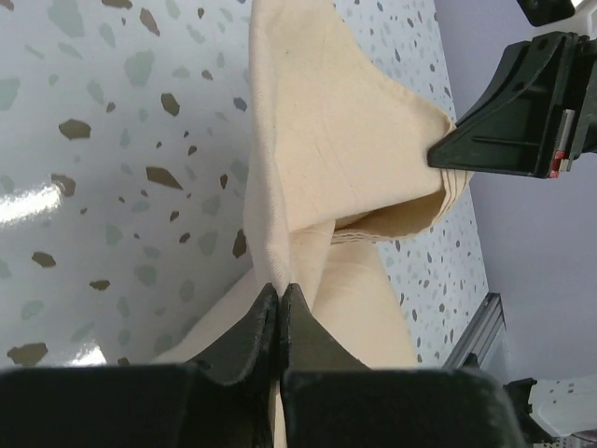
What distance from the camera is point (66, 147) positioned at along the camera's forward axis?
24.1 cm

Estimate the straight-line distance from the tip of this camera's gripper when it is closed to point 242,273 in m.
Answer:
0.20

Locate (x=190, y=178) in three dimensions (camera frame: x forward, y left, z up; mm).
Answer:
(304, 95, 40)

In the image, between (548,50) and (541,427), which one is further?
(541,427)

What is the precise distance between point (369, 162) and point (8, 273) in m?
0.23

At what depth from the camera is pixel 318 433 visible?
0.03 meters

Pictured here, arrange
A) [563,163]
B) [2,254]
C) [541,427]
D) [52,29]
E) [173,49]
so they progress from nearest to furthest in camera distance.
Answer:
1. [2,254]
2. [52,29]
3. [563,163]
4. [173,49]
5. [541,427]

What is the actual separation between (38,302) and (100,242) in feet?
0.17

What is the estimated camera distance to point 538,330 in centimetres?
81.6

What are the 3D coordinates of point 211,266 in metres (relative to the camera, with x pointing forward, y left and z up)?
(0.316, 0.081, -0.034)

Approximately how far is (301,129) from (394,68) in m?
0.42

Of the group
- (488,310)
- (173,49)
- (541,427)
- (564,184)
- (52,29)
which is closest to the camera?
(52,29)

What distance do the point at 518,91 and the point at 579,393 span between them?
1.523ft

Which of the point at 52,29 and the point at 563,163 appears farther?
the point at 563,163

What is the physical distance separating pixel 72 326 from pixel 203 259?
106mm

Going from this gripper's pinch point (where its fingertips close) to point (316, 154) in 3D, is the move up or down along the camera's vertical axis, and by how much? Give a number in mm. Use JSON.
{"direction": "up", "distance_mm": 66}

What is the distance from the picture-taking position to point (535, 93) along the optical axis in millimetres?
259

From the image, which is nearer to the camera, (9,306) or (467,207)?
(9,306)

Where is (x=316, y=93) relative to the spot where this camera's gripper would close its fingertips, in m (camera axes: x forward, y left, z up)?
(0.064, -0.015, 0.102)

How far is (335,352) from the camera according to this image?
8.0 centimetres

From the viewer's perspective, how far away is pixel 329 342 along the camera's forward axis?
0.09 meters

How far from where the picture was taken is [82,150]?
9.75 inches

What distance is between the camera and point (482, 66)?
68.6cm

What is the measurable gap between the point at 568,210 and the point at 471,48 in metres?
0.36

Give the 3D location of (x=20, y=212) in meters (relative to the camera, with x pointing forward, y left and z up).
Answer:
(0.222, 0.176, 0.009)

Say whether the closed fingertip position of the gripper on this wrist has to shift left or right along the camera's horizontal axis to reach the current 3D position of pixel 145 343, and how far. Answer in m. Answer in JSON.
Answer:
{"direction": "left", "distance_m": 0.112}

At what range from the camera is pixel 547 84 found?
255 mm
